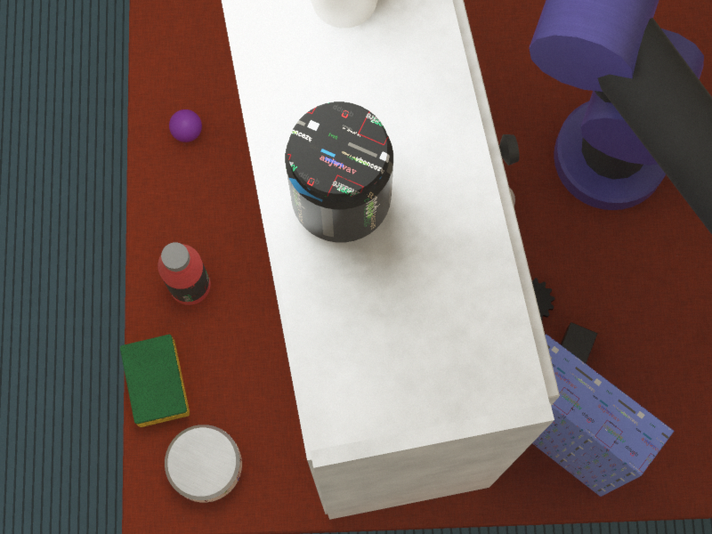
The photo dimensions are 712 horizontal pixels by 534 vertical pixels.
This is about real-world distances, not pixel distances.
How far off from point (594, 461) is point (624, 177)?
37.0cm

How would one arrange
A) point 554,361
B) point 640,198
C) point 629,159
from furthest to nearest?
point 640,198 → point 629,159 → point 554,361

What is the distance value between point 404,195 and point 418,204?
0.014m

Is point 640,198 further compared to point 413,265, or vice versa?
point 640,198

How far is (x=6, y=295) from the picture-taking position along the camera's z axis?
7.957 ft

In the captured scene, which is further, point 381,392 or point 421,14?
point 421,14

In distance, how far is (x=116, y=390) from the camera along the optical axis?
237.4 cm

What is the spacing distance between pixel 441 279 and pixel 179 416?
56.0 centimetres

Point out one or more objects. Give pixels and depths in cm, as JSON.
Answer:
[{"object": "jar", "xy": [339, 171], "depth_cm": 89.5}, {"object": "bottle", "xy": [183, 273], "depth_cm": 140.1}]

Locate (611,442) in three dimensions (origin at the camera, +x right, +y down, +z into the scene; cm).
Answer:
(25.1, 17.3, 123.5)

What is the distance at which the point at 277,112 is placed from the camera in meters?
1.024

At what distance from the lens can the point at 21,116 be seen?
252.6 cm

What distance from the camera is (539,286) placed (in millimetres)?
1497

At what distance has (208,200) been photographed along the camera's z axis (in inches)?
60.42

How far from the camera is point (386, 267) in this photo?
38.90 inches

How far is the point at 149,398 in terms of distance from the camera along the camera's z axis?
4.717 ft

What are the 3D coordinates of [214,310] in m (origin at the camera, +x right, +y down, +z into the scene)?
(-0.168, 0.051, 1.497)

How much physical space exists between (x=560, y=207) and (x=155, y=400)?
0.536m
